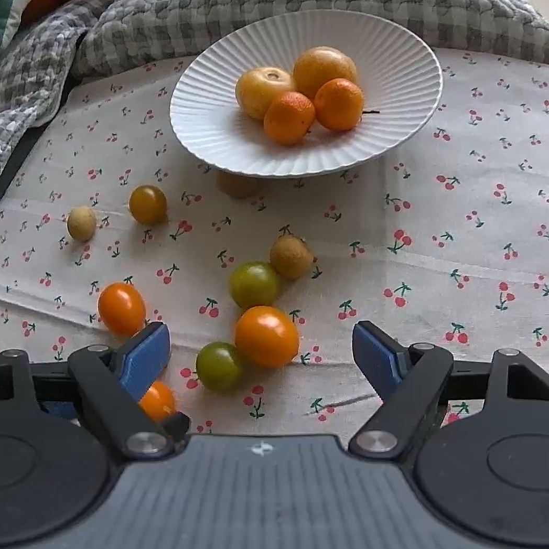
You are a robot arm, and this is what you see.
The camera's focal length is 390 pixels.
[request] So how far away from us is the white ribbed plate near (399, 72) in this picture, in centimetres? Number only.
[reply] 27.5
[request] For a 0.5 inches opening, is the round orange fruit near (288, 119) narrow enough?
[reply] No
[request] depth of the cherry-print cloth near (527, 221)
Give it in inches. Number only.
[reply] 8.7
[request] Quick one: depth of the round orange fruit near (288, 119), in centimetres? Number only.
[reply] 25.0
